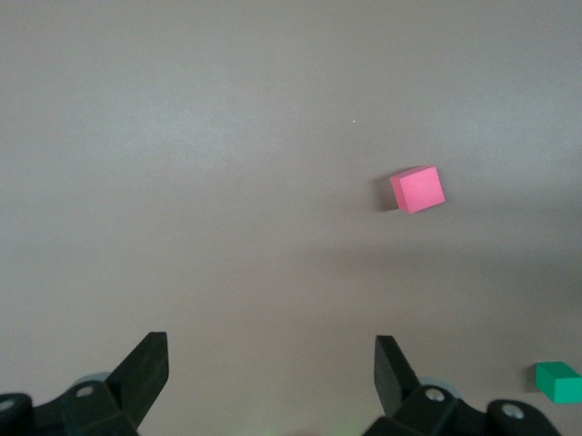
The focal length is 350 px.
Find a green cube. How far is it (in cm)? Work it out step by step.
Location: (559, 381)
Edges: (557, 361), (557, 403)
Apparent size = 403 - 361 = 42 px
Physical size ≈ 7.4 cm
Distance = focal length * physical size / apparent size = 350 * 7.4 / 42 = 61.7 cm
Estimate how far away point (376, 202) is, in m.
0.622
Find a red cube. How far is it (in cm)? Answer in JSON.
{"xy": [418, 190], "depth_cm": 55.7}
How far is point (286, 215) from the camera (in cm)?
62.9
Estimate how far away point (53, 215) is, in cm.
63.5
